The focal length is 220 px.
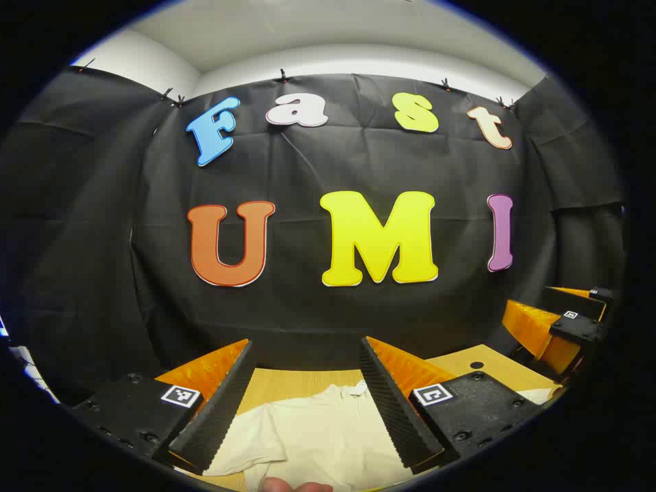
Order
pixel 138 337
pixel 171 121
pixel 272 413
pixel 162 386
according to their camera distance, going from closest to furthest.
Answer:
pixel 162 386 < pixel 272 413 < pixel 138 337 < pixel 171 121

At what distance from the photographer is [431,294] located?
57.2 centimetres

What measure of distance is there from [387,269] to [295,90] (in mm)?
824

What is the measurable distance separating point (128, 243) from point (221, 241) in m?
0.403

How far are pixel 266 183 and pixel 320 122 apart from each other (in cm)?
30.6

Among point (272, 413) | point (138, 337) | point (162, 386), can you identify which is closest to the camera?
point (162, 386)

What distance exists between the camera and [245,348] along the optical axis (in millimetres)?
121

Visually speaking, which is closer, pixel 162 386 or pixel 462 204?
pixel 162 386

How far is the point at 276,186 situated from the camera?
623 mm

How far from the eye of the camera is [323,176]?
609 mm

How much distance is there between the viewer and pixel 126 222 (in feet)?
1.797

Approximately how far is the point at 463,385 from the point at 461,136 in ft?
3.029

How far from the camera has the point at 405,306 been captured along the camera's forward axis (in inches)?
22.64

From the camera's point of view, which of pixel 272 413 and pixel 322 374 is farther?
pixel 322 374

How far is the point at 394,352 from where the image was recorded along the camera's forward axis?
0.376ft

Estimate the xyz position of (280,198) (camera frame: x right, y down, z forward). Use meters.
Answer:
(-0.137, -0.159, 0.616)

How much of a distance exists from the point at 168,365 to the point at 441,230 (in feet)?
3.617

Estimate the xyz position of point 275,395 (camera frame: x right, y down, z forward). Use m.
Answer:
(-0.130, 0.453, 0.442)

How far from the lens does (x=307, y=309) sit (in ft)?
1.917

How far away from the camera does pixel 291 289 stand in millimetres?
588

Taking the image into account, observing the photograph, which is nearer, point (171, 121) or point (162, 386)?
point (162, 386)

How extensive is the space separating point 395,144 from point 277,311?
69.6 centimetres

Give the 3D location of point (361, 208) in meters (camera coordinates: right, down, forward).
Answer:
(0.093, -0.119, 0.595)
